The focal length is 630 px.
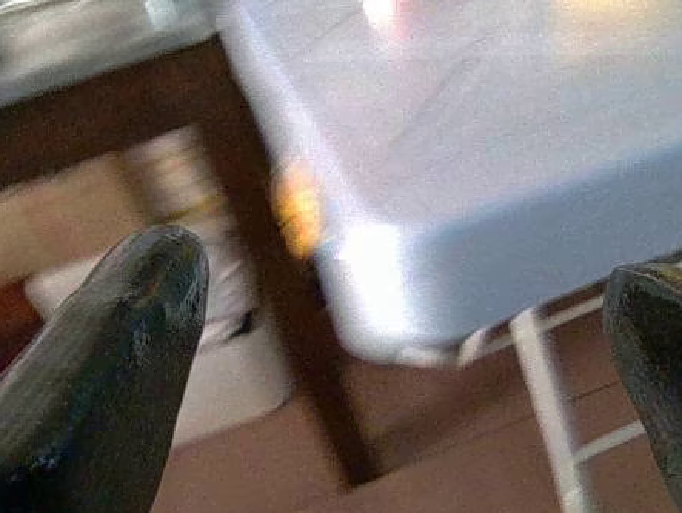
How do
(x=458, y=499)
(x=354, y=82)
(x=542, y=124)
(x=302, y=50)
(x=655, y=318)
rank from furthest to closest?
1. (x=458, y=499)
2. (x=302, y=50)
3. (x=354, y=82)
4. (x=542, y=124)
5. (x=655, y=318)

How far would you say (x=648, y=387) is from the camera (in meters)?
0.088

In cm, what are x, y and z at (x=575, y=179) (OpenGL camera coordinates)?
(6.4, 2.1, -16.6)

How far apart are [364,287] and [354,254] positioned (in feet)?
0.033

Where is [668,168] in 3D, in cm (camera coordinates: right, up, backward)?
(8.9, 2.4, -16.3)

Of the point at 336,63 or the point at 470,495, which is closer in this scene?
the point at 336,63

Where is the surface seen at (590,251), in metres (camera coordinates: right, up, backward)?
(0.068, 0.001, -0.168)

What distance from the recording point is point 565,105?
0.204 meters

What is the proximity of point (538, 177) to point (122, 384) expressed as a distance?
0.133 metres

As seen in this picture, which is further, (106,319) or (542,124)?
(542,124)

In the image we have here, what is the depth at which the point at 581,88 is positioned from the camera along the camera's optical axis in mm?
212

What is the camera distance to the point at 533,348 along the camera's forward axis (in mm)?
727

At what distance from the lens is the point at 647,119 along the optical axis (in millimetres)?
183

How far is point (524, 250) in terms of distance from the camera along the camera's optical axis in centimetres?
16.4

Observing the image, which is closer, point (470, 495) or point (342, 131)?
point (342, 131)

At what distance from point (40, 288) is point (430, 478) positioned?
751mm

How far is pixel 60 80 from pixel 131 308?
1.721 feet

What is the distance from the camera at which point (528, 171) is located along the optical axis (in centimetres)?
17.5

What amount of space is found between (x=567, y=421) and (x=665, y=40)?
0.601m

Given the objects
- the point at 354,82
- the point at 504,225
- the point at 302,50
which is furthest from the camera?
the point at 302,50

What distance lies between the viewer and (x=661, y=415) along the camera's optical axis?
0.085 metres

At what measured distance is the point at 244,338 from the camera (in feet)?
3.226

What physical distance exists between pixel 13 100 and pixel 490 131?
472mm
